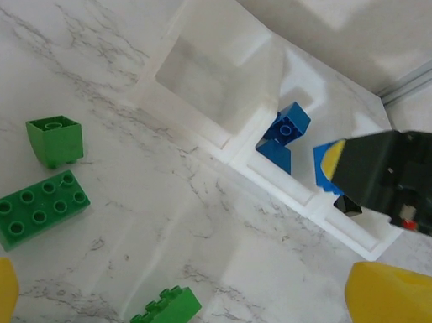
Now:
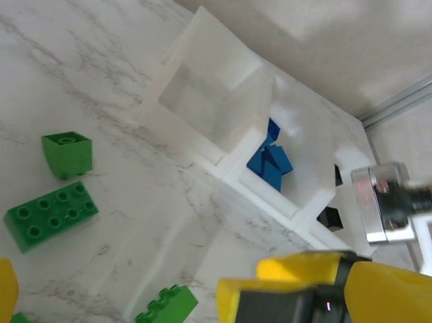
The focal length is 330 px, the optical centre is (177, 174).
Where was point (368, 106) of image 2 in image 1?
[388, 81]
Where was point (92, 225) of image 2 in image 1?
[83, 218]
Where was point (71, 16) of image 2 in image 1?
out of view
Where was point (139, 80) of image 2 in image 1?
[137, 58]
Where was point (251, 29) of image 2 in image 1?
[260, 0]
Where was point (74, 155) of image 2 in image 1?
[61, 142]
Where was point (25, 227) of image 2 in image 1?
[6, 223]
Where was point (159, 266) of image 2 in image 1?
[160, 260]
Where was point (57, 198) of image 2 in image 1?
[42, 190]
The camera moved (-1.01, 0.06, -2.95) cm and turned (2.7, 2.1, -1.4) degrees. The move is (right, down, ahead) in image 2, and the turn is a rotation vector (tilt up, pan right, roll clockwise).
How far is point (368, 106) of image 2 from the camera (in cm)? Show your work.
In image 1: (388, 81)
Lens distortion: small
With the camera's turn undone = (388, 81) rotated by (-2.7, -2.1, 1.4) degrees = (371, 104)
Parallax in x = 371 - 368 = 3 px, too small to triangulate
Depth ≈ 81.4 cm
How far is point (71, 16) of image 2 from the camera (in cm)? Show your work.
In image 1: out of view, so can't triangulate
Depth ≈ 38.3 cm
